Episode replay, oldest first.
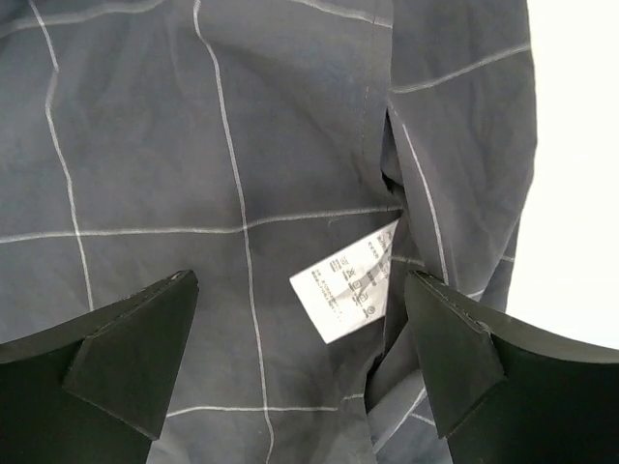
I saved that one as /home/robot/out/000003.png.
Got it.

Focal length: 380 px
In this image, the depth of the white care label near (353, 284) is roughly 17.7 centimetres.
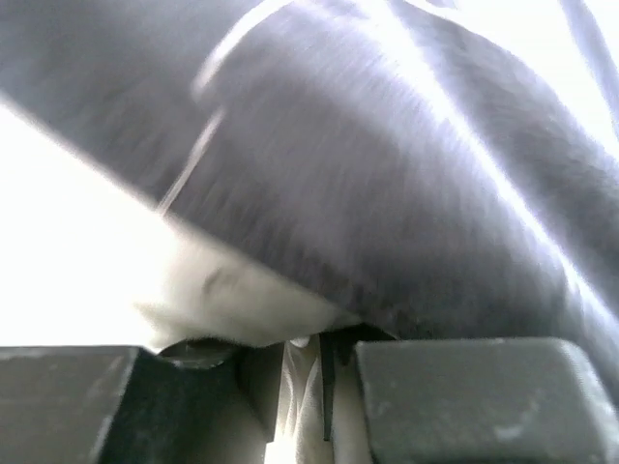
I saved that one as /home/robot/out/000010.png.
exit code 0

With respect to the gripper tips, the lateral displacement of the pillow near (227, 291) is 1.2 centimetres left.
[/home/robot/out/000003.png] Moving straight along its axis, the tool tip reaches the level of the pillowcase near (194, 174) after 4.8 centimetres.
